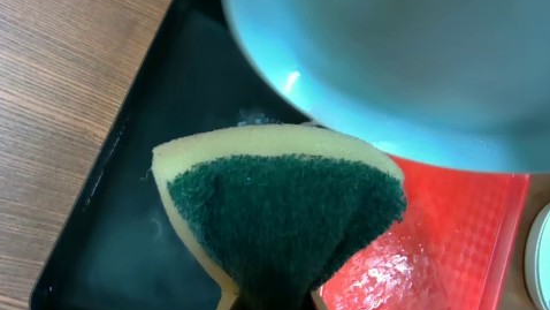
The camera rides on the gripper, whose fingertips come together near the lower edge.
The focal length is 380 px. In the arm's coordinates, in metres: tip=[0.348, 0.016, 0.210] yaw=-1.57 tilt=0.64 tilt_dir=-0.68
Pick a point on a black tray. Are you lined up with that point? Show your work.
Black tray: at (127, 294)
Spot straight below the gripper: (156, 222)
Error right in the image ≈ -0.021 m
Error up in the image ≈ -0.054 m
Image right, in the arm's axes = (cos(yaw), sin(yaw)) = (cos(-1.57), sin(-1.57)) = (0.001, -1.000)
Image up, in the arm's axes = (-sin(yaw), cos(yaw)) = (1.000, 0.001)
Move = error right * image right + error up * image up = -0.021 * (0.001, -1.000) + (-0.054) * (1.000, 0.001) = (-0.054, 0.021) m
New position = tip + move = (0.348, 0.016) + (-0.054, 0.021) = (0.294, 0.037) m
Length of the move = sqrt((-0.054)^2 + 0.021^2) = 0.058 m
Lined up (within 0.02 m)? 0.058 >= 0.02, so no
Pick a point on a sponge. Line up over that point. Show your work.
Sponge: at (282, 194)
Spot straight below the gripper: (156, 222)
Error right in the image ≈ -0.006 m, after correcting for the viewing angle (in raw pixels, the point is right of the landing spot)
Error up in the image ≈ 0.029 m
Image right, in the arm's axes = (cos(yaw), sin(yaw)) = (cos(-1.57), sin(-1.57)) = (0.001, -1.000)
Image up, in the arm's axes = (-sin(yaw), cos(yaw)) = (1.000, 0.001)
Move = error right * image right + error up * image up = -0.006 * (0.001, -1.000) + 0.029 * (1.000, 0.001) = (0.029, 0.006) m
New position = tip + move = (0.348, 0.016) + (0.029, 0.006) = (0.377, 0.022) m
Length of the move = sqrt(0.029^2 + 0.006^2) = 0.030 m
Lined up before the move (within 0.02 m)? 0.030 >= 0.02, so no
